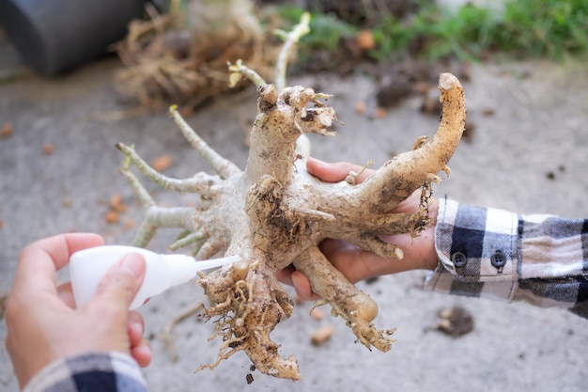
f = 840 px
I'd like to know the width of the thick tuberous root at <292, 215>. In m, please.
0.273m
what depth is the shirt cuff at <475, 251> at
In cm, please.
79.0cm
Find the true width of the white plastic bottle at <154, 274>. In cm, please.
4.4cm
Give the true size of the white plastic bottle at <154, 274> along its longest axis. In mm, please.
127mm
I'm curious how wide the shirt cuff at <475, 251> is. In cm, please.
8.9cm
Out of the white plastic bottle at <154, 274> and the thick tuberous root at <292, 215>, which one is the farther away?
the thick tuberous root
